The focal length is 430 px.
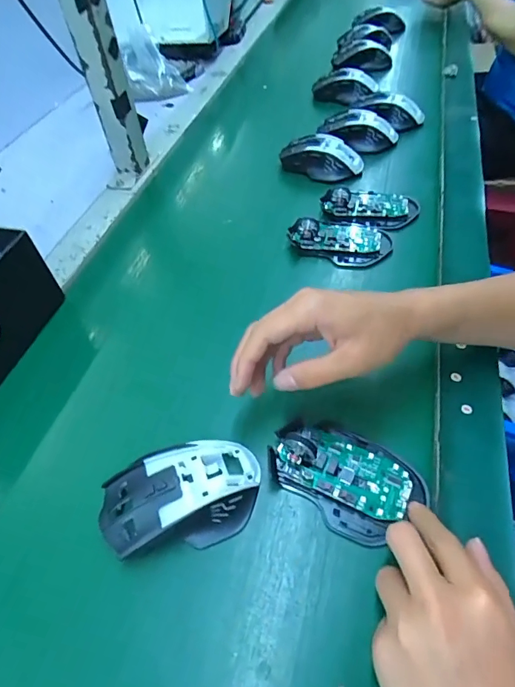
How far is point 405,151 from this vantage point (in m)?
0.632

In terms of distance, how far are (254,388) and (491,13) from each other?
3.342ft

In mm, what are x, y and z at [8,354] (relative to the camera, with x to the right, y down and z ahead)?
(-237, 10, 409)

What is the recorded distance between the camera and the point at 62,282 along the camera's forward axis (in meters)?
0.496

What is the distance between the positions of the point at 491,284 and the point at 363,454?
167 millimetres

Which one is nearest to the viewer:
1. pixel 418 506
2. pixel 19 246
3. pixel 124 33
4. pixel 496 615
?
pixel 496 615

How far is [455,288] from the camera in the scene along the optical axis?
33.4 centimetres

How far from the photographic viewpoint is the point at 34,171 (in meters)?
0.675

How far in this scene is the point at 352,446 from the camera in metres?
0.334

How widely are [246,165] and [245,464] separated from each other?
0.476 meters

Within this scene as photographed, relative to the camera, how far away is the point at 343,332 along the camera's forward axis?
298mm

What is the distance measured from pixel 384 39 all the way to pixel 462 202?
57.4cm

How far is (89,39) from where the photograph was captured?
49.9 centimetres

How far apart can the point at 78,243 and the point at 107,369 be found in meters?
0.166

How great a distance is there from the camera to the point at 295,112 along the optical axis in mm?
1113

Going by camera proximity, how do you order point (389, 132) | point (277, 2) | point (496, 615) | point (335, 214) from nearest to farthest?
1. point (496, 615)
2. point (335, 214)
3. point (389, 132)
4. point (277, 2)

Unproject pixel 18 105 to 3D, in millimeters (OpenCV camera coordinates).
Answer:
(-533, -532, 960)

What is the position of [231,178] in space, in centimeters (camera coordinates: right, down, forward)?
(-3.9, -24.7, 64.5)

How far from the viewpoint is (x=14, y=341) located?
0.415 meters

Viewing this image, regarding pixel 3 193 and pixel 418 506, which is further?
pixel 3 193

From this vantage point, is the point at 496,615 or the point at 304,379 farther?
the point at 304,379

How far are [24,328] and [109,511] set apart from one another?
21.8cm
